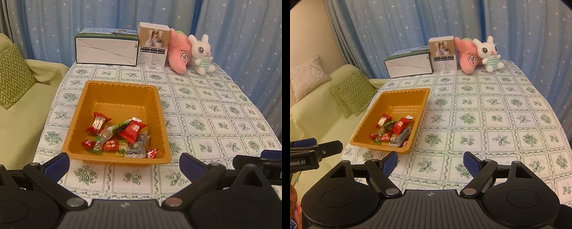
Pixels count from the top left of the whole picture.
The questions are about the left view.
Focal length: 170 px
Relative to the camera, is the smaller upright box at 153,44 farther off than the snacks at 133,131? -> Yes.
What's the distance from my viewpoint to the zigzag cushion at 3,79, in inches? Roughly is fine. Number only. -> 32
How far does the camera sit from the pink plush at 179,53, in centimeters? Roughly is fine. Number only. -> 73
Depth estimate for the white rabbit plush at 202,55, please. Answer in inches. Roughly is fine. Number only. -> 28
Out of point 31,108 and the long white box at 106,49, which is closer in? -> long white box at 106,49
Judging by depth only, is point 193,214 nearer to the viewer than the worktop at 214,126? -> Yes.
